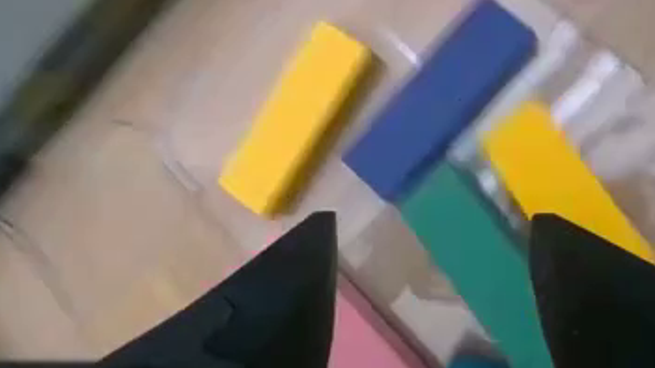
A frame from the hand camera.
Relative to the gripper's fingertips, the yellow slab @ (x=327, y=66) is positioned 28 millimetres to the left, 7 millimetres up and 116 millimetres forward.
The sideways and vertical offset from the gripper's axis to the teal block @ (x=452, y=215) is 15 millimetres to the right and 35 millimetres down.
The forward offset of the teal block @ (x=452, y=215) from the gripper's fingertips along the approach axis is 83 millimetres.
